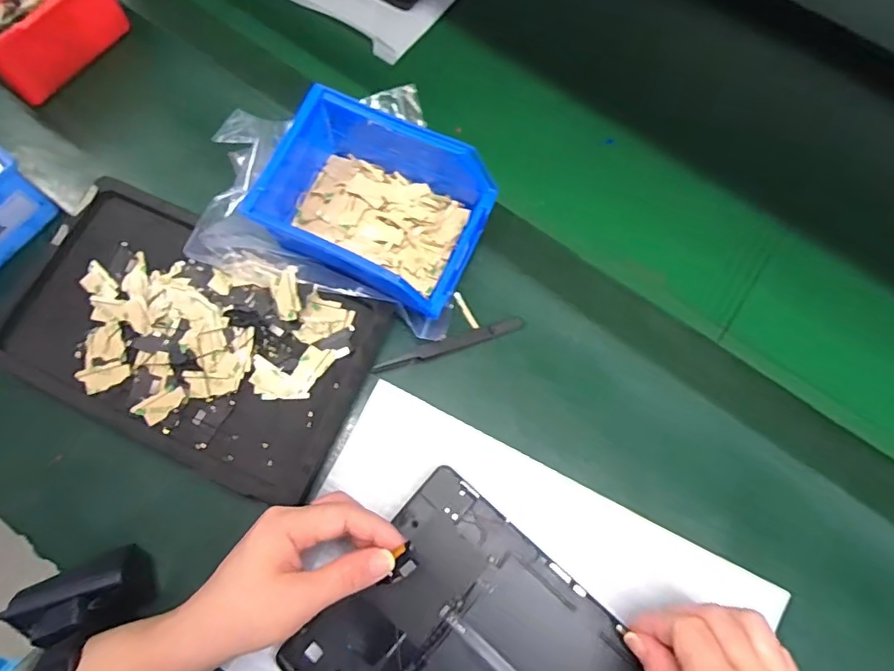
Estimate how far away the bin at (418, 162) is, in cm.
38.4
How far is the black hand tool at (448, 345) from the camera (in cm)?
38.6
